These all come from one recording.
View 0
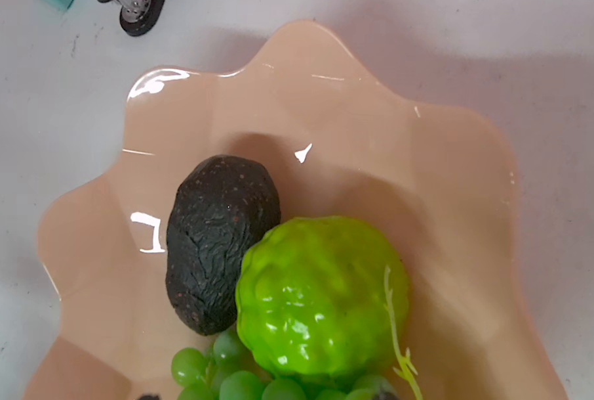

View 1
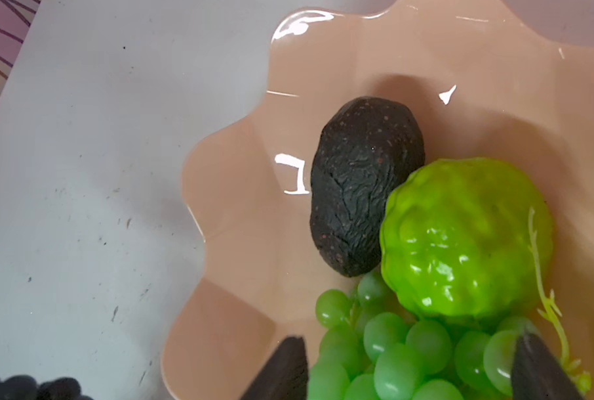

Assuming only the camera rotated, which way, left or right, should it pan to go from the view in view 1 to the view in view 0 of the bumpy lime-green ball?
Right.

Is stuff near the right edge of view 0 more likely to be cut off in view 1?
Yes.

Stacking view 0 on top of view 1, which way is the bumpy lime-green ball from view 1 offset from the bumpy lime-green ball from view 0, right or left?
Right.

